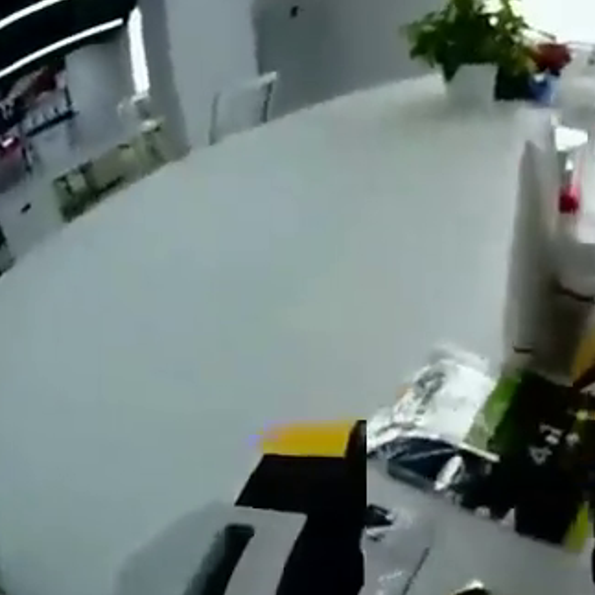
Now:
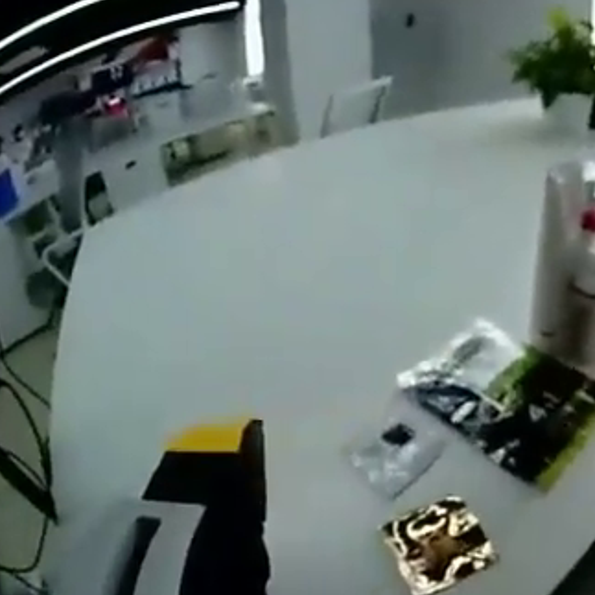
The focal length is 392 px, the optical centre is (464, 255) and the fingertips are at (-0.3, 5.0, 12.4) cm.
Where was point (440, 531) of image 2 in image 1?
out of view
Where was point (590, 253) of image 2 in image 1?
[576, 243]
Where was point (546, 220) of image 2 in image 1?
[522, 206]
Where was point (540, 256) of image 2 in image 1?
[515, 253]
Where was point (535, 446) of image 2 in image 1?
[551, 495]
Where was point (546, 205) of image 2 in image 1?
[522, 187]
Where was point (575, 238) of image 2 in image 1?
[555, 226]
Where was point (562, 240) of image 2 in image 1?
[543, 230]
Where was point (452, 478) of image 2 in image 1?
[459, 561]
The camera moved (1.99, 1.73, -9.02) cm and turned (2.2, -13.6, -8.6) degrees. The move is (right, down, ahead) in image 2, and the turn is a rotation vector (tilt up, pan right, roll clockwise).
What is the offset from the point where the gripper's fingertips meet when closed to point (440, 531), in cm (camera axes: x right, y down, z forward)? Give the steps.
Match in image 1: out of view, so can't triangulate
Estimated depth ~ 21.4 cm
Right of the camera ~ -1.6 cm
Down from the camera ~ 18.4 cm
From the fingertips = (right, down, depth) - fingertips = (-1.6, 18.4, 21.4) - (-0.3, 5.0, 12.4) = (-1.3, 13.4, 9.0) cm
Between the fingers? no
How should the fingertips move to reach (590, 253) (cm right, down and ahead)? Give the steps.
Match in image 1: (576, 243)
Lens distortion: small
Without the rotation = (576, 243) rotated by (-2.2, 13.6, 8.6) degrees = (685, 284)
Shift in x = 685 - 590 = 95 px
Pixels from centre = 685 - 464 = 221 px
Depth = (focal length * move right - pixels from centre * move ahead) / shift = (392 * 1.99 - 221 * (-9.02)) / 95 = (780.08 - (-1993.42)) / 95 = 2773.5 / 95 = 29.2 cm
Right of the camera ~ 9.7 cm
Down from the camera ~ -0.2 cm
From the fingertips = (right, down, depth) - fingertips = (9.7, -0.2, 29.2) - (-0.3, 5.0, 12.4) = (10.0, -5.2, 16.8) cm
Between the fingers? no
